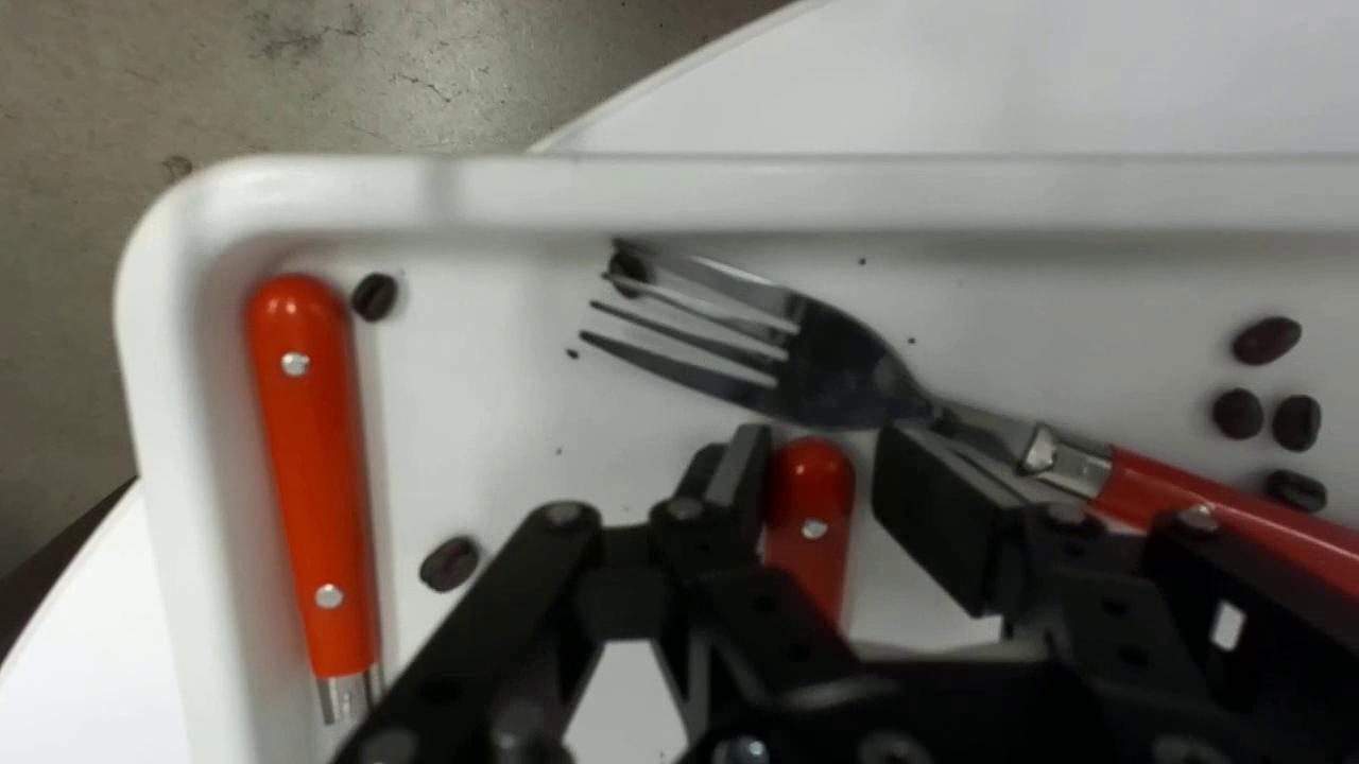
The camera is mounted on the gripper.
Tell me the distance from the viewpoint to the fork. Tell me briefly.

Roughly 15.3 cm from the viewpoint.

how long is the red-handled knife
Tell me briefly.

Somewhere around 8.5 cm.

